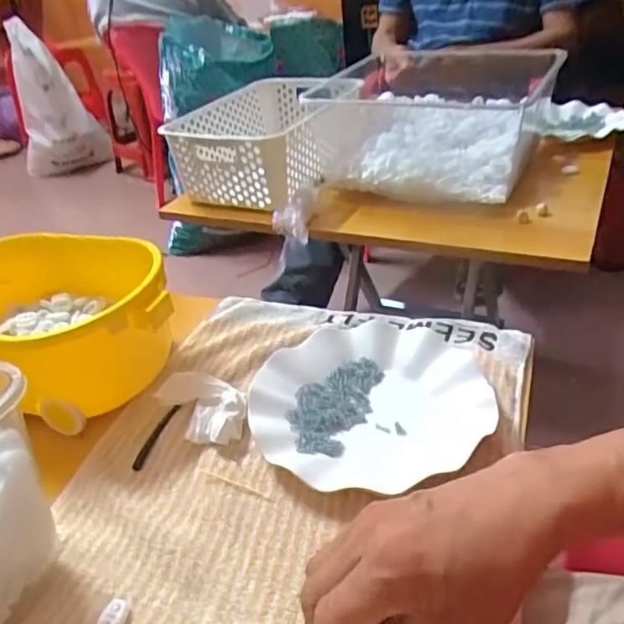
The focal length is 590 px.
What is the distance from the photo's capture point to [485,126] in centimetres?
89.1

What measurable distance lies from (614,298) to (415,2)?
2.852ft

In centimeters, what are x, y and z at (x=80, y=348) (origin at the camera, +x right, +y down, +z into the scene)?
(-17.6, 2.8, 44.6)

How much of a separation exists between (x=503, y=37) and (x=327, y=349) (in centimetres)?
119.5

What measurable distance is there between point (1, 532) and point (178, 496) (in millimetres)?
122

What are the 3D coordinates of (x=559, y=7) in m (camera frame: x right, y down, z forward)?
(0.577, -0.712, 1.368)

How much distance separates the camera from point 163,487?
42.5 centimetres

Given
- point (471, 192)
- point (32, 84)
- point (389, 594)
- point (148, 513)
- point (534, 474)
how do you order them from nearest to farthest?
point (389, 594)
point (534, 474)
point (148, 513)
point (471, 192)
point (32, 84)

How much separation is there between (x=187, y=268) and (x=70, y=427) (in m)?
1.380

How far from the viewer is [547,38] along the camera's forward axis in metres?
1.431

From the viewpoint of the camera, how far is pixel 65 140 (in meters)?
2.549

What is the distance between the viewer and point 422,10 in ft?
4.676

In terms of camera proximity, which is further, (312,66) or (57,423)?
(312,66)

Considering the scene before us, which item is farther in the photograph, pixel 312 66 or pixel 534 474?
pixel 312 66

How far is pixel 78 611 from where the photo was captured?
14.03 inches

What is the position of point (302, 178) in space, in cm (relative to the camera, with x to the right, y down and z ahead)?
(-1.4, -19.1, 83.6)

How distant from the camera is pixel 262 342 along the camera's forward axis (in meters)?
0.557

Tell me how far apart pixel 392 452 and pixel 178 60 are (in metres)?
1.363

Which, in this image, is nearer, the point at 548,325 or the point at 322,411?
the point at 322,411

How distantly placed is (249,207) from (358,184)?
0.160 m

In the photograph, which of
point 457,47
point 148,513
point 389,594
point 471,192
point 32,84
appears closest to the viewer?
point 389,594

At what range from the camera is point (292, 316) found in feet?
1.960

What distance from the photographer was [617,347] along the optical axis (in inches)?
57.95
